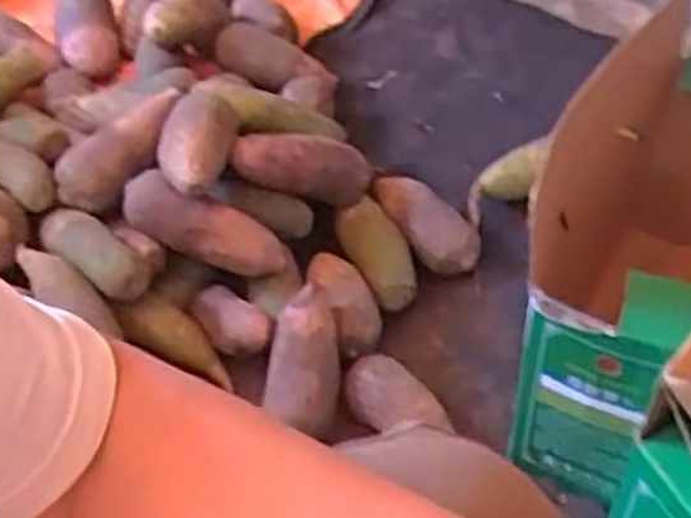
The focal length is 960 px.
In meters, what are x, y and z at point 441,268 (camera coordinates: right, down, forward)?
(0.103, 0.010, 1.027)

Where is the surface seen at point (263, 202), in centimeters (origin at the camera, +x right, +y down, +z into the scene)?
(-8.4, -5.7, 98.0)

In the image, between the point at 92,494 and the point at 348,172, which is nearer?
the point at 92,494

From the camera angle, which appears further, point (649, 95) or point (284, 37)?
point (284, 37)

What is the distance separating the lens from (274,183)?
996 mm

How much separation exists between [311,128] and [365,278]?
17.8cm

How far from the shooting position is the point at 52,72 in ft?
3.72

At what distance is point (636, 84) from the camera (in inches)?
31.96

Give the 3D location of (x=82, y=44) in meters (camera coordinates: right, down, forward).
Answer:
(-0.321, -0.262, 1.186)

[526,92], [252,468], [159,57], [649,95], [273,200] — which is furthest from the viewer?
[526,92]

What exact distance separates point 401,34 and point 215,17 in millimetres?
257

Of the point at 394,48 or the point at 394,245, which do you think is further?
the point at 394,48

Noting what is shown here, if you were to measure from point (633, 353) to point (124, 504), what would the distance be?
1.515ft

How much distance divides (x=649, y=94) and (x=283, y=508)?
60.8 centimetres

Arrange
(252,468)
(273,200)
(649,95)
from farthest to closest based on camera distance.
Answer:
(273,200)
(649,95)
(252,468)

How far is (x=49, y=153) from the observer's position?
993 mm

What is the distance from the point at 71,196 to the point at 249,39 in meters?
0.34

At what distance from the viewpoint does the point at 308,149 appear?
0.99m

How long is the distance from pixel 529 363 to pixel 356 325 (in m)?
0.20

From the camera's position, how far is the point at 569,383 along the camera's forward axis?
0.78 meters

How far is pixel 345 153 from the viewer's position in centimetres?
102.1

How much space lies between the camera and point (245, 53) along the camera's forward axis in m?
1.17

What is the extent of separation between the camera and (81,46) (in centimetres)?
118.5
